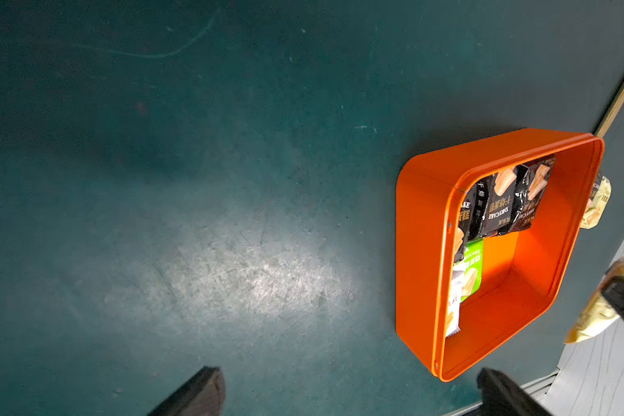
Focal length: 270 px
To avoid the pale yellow packet at (592, 327), the gripper should sidestep left.
The black packet at (525, 206) is the target; the vertical direction the pale yellow packet at (592, 327) needs to travel in the image is up.
To line up with the black packet at (525, 206), the gripper should sidestep right.
